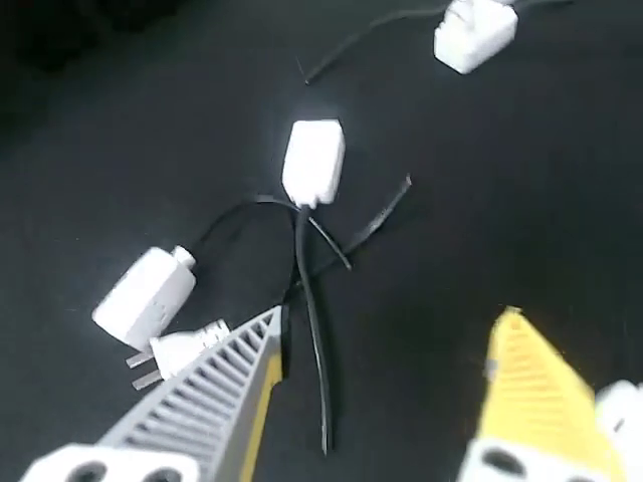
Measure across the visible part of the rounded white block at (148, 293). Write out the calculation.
Actual size ≈ 3.2 cm
Edges: (124, 274), (174, 314)
Size in the image = √((174 - 124)² + (314 - 274)²) = 64 px
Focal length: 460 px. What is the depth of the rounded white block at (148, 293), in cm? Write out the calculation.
Depth = focal length · actual size / size in the image = 460 · 3.2 / 64 = 23.0 cm
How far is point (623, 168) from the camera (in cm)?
22.5
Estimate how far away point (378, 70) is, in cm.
27.8
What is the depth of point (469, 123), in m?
0.252
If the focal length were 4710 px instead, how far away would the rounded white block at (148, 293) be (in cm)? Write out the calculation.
Depth = focal length · actual size / size in the image = 4710 · 3.2 / 64 = 235.5 cm
